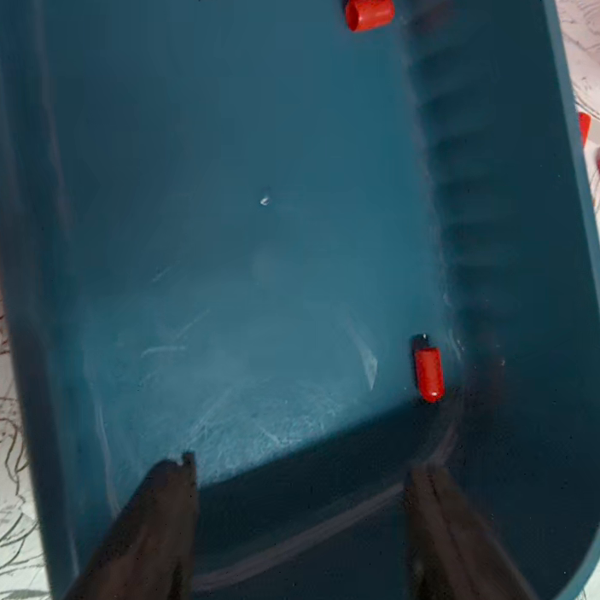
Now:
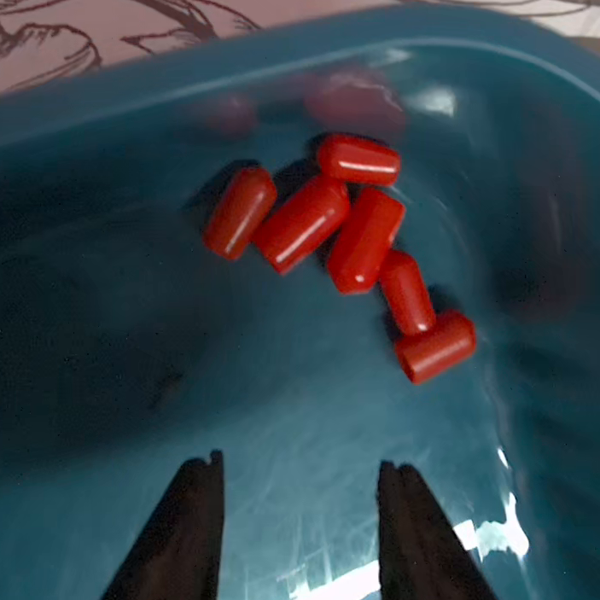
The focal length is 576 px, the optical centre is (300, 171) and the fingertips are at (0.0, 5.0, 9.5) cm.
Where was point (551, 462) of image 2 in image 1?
[433, 88]
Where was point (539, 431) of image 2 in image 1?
[427, 71]
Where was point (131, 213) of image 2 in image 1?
out of view
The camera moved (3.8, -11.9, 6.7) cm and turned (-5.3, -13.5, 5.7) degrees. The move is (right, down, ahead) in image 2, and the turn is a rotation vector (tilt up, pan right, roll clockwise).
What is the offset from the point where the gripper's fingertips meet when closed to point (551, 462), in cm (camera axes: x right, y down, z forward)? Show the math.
Same point in image 1: (433, 88)
Lens distortion: small
Without the rotation = (433, 88) rotated by (5.3, 13.5, -5.7) degrees = (578, 1)
Shift in y = 1 - 462 = -461 px
Pixels from centre = 1 - 171 = -170 px
Depth = (focal length × move down - pixels from centre × move ahead) / shift = (576 × (-11.9) - (-170) × 6.7) / (-461) = (-6854.4 - (-1139)) / (-461) = -5715.4 / (-461) = 12.4 cm
Right of the camera ≈ 5.4 cm
Down from the camera ≈ 5.9 cm
From the fingertips = (right, down, depth) - fingertips = (5.4, 5.9, 12.4) - (0.0, 5.0, 9.5) = (5.4, 0.9, 2.9) cm
Would the fingertips close on that exact spot? no
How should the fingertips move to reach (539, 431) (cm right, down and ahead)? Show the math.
Same point in image 1: (427, 71)
Lens distortion: small
Without the rotation = (427, 71) rotated by (5.3, 13.5, -5.7) degrees = (570, -17)
Shift in y = -17 - 431 = -448 px
Pixels from centre = -17 - 171 = -188 px
Depth = (focal length × move down - pixels from centre × move ahead) / shift = (576 × (-11.9) - (-188) × 6.7) / (-448) = (-6854.4 - (-1259.6)) / (-448) = -5594.8 / (-448) = 12.5 cm
Right of the camera ≈ 5.2 cm
Down from the camera ≈ 5.3 cm
From the fingertips = (right, down, depth) - fingertips = (5.2, 5.3, 12.5) - (0.0, 5.0, 9.5) = (5.2, 0.3, 3.0) cm
Would the fingertips close on that exact spot? no
